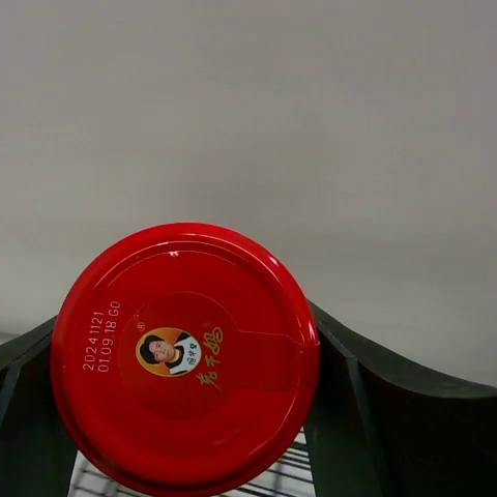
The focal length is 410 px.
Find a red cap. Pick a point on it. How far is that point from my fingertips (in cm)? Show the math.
Where the fingertips would meet: at (194, 304), depth: about 14.9 cm
Red cap: at (184, 357), depth: about 10.0 cm
Ahead = object depth - fingertip depth = 10.0 - 14.9 = -4.9 cm
Right of the fingertips: about -0.1 cm
Down from the fingertips: about 0.7 cm
Distance = sqrt(ahead^2 + right^2 + down^2) = sqrt((-4.9)^2 + (-0.1)^2 + 0.7^2) = 5.0 cm
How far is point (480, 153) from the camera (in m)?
0.386
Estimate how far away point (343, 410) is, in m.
0.088
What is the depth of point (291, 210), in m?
0.473
